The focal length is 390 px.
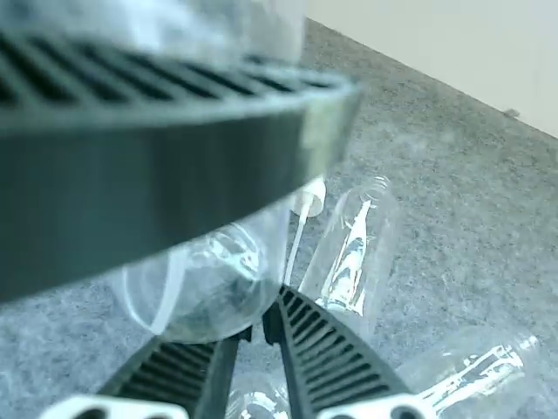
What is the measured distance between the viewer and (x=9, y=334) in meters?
0.175

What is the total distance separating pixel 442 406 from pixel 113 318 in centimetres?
16.7

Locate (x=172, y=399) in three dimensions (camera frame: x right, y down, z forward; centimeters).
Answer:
(-2.3, 3.8, 7.8)

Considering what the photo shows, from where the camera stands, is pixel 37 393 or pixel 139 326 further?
pixel 139 326

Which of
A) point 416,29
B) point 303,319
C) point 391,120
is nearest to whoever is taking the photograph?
point 303,319

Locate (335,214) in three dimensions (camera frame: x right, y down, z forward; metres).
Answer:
(0.031, 0.003, 0.267)

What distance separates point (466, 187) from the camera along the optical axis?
0.319m

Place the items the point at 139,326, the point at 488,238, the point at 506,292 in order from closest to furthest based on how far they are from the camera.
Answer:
1. the point at 139,326
2. the point at 506,292
3. the point at 488,238

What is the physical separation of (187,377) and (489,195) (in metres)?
0.301

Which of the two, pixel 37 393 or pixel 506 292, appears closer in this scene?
pixel 37 393

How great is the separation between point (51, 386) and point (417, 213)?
238 millimetres

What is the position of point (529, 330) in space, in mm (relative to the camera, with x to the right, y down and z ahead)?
(145, 73, 238)

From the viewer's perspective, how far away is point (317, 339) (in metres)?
0.096

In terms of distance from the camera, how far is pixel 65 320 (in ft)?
0.604

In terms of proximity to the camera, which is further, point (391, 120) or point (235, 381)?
point (391, 120)

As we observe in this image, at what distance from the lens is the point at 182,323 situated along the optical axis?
100mm

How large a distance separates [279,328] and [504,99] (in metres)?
0.385

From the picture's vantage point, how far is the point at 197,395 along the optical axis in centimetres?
8.0

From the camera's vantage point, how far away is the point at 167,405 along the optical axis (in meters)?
0.074

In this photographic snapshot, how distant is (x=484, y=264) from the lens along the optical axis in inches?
10.48

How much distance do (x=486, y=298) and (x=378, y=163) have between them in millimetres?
126

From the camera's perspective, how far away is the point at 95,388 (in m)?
0.168

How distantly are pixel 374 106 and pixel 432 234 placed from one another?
0.149 m
